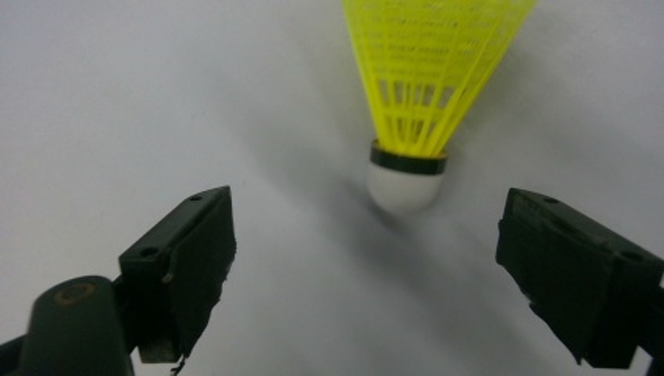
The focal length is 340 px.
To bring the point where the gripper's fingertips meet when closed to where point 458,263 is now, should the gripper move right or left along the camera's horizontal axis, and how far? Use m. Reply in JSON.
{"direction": "right", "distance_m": 0.041}

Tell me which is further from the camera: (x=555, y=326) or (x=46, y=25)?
(x=46, y=25)

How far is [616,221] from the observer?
0.127 meters

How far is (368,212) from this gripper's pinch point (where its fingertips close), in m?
0.025

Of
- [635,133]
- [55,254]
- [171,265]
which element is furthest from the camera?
[55,254]

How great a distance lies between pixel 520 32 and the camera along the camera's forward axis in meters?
0.127

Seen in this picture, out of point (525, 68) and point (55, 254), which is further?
point (55, 254)

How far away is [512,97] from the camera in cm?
12.8

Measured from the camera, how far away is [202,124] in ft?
0.463

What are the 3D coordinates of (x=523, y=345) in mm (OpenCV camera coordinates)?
(76, 62, 133)

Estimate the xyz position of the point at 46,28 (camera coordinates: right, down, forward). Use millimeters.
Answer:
(-122, -68, 144)

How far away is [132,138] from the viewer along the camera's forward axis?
144 mm

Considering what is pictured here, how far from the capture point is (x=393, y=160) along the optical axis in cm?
10.8

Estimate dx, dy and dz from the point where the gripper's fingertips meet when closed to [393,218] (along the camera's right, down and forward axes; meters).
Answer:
(0.016, 0.006, 0.024)

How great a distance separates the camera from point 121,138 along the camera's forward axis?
0.145 metres

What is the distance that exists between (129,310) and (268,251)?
78 millimetres

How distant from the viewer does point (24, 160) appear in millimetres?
150

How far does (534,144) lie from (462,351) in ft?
0.283

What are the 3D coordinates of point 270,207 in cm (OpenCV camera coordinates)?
(-2.5, 0.8, 14.1)

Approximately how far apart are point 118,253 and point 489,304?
0.518ft

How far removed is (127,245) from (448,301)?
0.453 ft

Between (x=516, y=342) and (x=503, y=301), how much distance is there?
0.68 inches

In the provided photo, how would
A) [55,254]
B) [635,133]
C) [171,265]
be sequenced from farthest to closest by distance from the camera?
[55,254] → [635,133] → [171,265]

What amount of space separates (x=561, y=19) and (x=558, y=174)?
0.188 feet

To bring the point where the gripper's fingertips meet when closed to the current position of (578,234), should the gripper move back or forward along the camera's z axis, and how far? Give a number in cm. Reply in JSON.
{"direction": "back", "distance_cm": 4.4}

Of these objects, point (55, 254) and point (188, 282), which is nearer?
point (188, 282)

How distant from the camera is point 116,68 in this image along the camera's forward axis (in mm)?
143
